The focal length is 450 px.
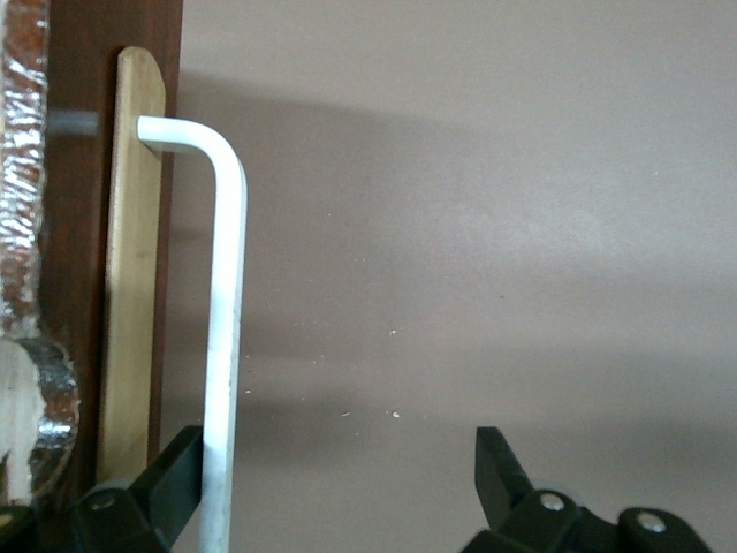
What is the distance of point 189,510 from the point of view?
132mm

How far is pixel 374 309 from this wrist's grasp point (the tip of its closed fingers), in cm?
13.1

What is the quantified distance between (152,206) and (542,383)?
0.253 metres

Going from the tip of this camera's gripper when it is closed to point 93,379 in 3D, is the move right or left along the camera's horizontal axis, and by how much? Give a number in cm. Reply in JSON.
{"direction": "left", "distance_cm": 6.8}

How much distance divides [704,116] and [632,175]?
0.063m

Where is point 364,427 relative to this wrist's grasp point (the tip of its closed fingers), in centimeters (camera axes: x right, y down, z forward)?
(0.5, 3.2, 12.3)

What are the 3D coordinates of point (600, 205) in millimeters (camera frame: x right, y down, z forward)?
(151, -50, 293)

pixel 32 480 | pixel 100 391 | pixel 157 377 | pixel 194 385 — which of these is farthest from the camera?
pixel 194 385

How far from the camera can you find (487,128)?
11.38 inches

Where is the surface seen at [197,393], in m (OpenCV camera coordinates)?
(-0.110, 0.071, 0.281)

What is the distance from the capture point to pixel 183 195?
0.280 meters

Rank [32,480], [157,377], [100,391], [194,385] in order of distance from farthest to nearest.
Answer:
[194,385] → [157,377] → [100,391] → [32,480]

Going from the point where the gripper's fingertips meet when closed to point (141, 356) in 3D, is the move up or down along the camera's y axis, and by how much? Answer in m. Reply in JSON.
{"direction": "up", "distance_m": 0.039}

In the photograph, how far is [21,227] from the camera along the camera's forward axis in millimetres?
101

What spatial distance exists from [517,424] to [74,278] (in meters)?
0.265

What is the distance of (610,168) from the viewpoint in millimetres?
293

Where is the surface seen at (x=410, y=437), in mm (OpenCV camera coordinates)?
(25, 101, 289)

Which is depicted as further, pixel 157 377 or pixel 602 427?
pixel 602 427

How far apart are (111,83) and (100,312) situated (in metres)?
0.066

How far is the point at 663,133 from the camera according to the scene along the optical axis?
29.4 centimetres

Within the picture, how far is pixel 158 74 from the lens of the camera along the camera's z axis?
0.142 meters

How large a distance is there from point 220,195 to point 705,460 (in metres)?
0.349

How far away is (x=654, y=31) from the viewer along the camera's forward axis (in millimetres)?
293

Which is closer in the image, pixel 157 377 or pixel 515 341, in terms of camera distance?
pixel 157 377

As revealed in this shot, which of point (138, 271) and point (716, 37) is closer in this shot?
point (138, 271)

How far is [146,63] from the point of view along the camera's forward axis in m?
0.136

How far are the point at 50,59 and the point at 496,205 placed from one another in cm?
24.3
